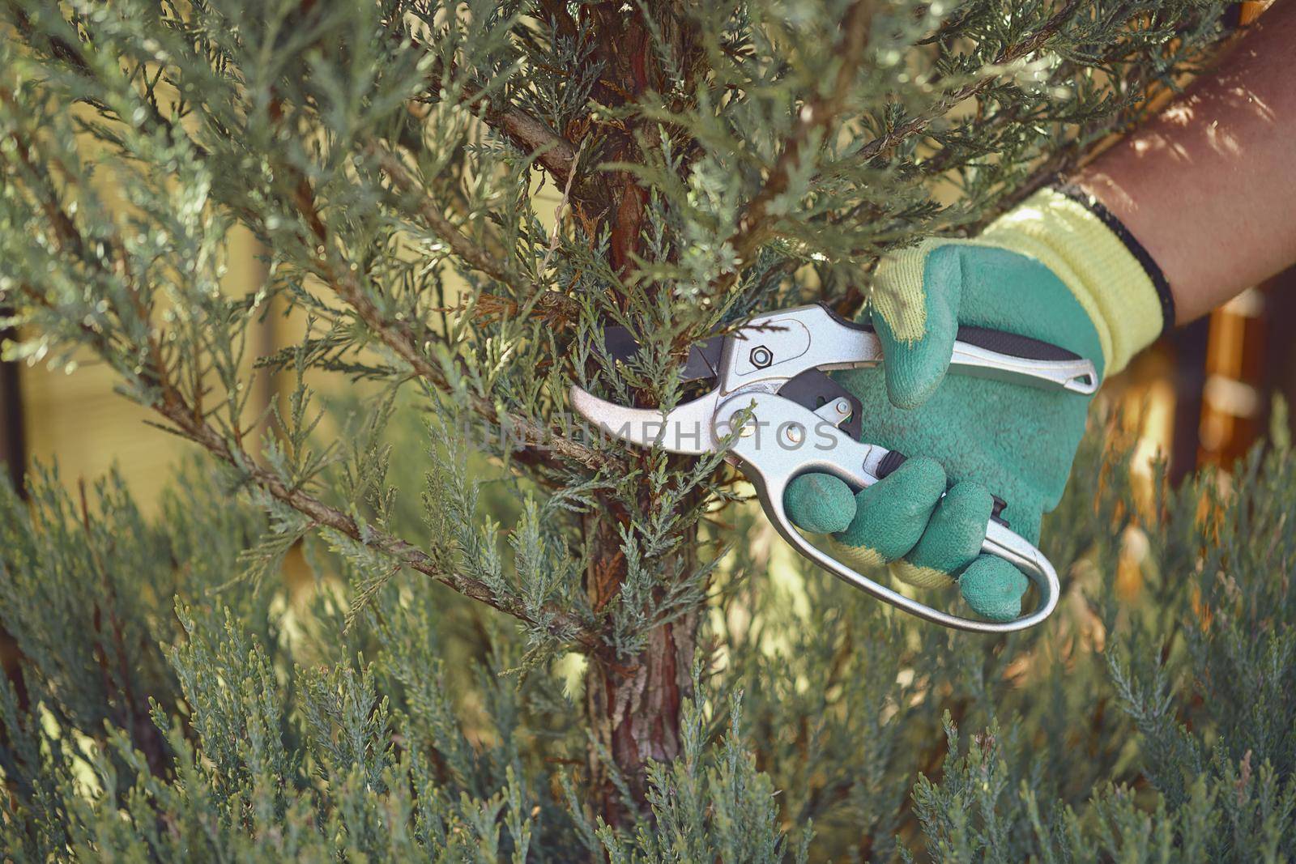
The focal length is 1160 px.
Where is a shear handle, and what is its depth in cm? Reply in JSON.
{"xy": [859, 470], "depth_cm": 43.8}
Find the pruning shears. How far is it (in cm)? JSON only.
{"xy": [827, 421], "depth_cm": 43.3}
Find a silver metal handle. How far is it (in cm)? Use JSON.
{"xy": [862, 347], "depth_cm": 42.8}
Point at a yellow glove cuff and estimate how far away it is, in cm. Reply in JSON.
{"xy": [1086, 270], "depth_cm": 47.8}
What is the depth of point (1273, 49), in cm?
47.6
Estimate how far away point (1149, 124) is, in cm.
50.4
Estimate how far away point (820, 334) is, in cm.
42.4
